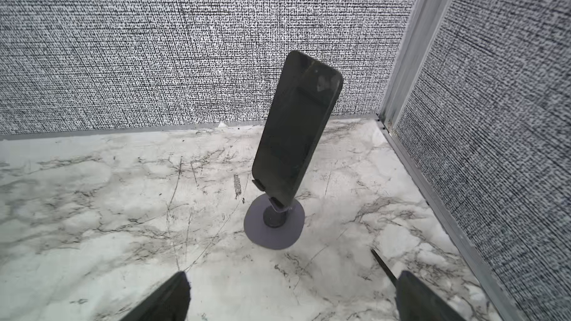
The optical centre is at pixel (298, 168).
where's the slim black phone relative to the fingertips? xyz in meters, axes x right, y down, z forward (0.007, -0.088, 0.115)
